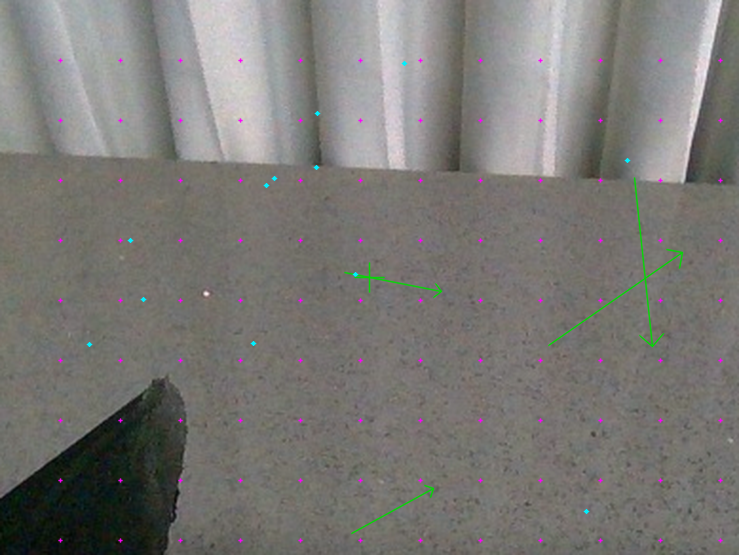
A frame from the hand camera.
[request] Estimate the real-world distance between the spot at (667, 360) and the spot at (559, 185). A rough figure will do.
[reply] As the crow flies, the spot at (667, 360) to the spot at (559, 185) is 26 centimetres.
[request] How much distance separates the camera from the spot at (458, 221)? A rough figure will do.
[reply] Along the camera's viewing axis, the spot at (458, 221) is 64 centimetres out.
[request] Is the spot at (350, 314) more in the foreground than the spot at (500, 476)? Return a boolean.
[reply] false
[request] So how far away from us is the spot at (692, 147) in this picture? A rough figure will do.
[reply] In camera coordinates, the spot at (692, 147) has a depth of 69 centimetres.
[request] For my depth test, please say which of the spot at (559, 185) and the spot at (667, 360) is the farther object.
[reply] When the spot at (559, 185) and the spot at (667, 360) are compared by camera distance, the farther is the spot at (559, 185).
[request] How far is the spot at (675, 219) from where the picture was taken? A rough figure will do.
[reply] The scene depth at the spot at (675, 219) is 64 centimetres.
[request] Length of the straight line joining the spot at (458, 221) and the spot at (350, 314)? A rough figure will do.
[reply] The direct distance between the spot at (458, 221) and the spot at (350, 314) works out to 16 centimetres.
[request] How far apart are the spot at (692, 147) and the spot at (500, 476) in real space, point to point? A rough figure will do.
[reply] The estimated distance from the spot at (500, 476) to the spot at (692, 147) is 44 centimetres.
